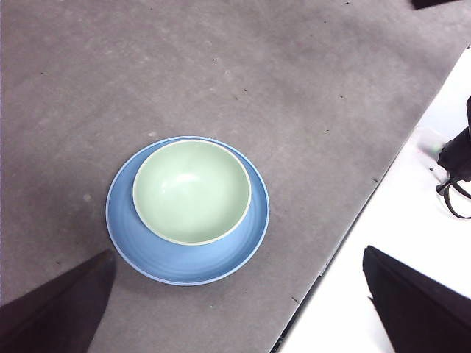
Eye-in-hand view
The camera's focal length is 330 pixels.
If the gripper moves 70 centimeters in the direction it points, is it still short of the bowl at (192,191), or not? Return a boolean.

False

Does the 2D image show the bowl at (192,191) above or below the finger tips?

Above

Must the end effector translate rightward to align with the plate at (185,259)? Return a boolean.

False

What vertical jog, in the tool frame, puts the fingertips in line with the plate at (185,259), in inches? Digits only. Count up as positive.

-6.3

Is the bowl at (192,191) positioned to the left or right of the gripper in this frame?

left

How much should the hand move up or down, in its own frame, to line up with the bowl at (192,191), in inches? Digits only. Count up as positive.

-4.1

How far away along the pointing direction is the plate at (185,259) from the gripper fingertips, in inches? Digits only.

9.2

